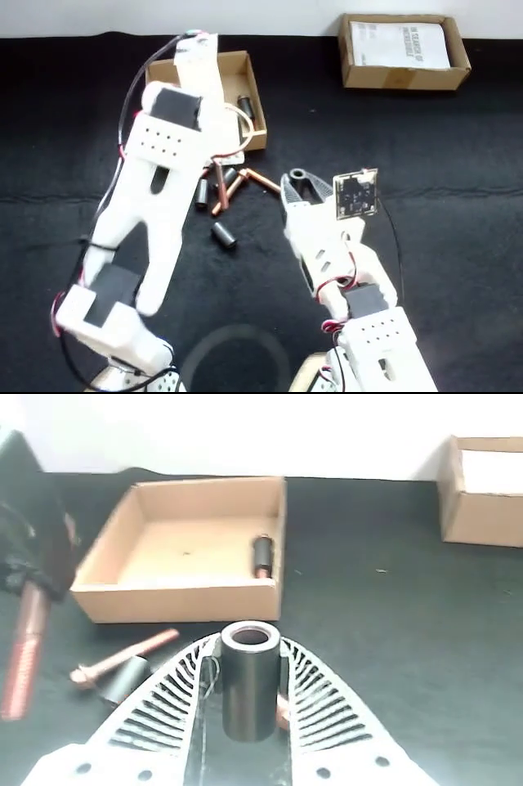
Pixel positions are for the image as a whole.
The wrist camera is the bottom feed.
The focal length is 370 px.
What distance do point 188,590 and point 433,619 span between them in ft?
0.602

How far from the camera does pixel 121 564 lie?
1.141 feet

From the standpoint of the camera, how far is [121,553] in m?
0.349

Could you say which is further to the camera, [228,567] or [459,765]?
[228,567]

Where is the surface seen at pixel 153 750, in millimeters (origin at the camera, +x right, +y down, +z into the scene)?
(-23, 37, 82)

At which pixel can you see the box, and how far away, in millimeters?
[181,602], 280 millimeters

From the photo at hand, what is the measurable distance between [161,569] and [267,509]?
0.125 m

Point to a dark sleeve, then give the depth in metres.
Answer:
(249,681), 0.117 metres

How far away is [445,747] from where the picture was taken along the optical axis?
216mm

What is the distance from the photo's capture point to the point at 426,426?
37.8 cm

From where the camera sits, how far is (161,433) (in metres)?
0.449

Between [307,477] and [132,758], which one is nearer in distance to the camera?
[132,758]

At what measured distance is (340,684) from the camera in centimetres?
10.1

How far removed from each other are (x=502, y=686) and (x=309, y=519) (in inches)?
8.81

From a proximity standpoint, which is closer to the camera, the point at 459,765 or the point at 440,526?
the point at 459,765

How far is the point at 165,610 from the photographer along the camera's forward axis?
287mm

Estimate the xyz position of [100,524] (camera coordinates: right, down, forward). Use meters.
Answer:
(-0.174, -0.067, 0.412)

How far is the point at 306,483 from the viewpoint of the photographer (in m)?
0.440

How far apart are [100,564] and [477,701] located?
298mm
